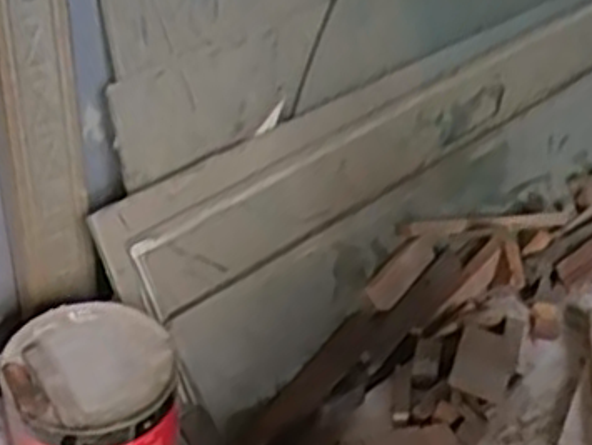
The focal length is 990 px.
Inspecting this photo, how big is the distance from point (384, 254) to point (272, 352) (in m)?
0.191

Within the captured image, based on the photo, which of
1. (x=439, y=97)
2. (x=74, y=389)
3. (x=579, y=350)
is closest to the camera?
(x=74, y=389)

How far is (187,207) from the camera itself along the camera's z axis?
0.960m

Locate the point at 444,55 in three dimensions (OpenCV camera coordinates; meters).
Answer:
(0.179, -0.201, 1.240)

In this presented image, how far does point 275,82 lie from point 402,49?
0.195 m

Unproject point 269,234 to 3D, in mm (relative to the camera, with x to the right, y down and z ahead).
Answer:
(-28, 12, 1021)

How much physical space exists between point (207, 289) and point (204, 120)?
0.568 ft

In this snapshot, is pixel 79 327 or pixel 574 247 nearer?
pixel 79 327

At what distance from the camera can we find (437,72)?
1227 mm

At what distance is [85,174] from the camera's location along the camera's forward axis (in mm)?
959

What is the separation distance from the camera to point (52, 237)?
927 mm

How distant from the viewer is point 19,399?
2.600 feet

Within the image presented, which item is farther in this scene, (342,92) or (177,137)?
(342,92)

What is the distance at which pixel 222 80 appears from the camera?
1.020 meters

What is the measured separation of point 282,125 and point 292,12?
0.398 ft

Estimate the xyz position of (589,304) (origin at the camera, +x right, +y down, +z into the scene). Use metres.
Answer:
(0.331, 0.093, 1.151)

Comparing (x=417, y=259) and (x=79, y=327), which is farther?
(x=417, y=259)

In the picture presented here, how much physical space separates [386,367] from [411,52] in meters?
0.387

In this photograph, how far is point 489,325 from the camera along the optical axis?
3.581 ft

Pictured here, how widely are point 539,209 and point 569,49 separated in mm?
246

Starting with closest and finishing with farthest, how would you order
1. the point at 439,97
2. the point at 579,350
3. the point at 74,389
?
the point at 74,389, the point at 579,350, the point at 439,97

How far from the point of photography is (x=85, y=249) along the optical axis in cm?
95.8

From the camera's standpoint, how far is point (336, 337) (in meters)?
1.023
